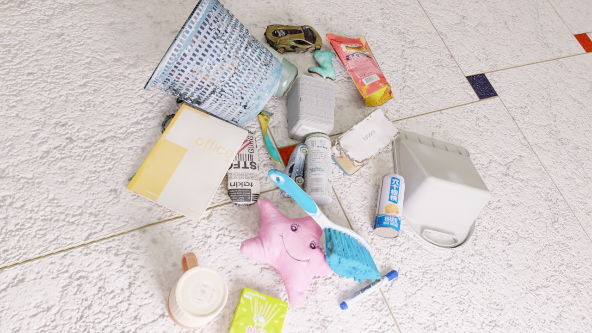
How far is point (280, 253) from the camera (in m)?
0.742
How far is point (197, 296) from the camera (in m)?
0.631
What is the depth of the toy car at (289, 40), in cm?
103.4
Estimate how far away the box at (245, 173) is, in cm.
82.6
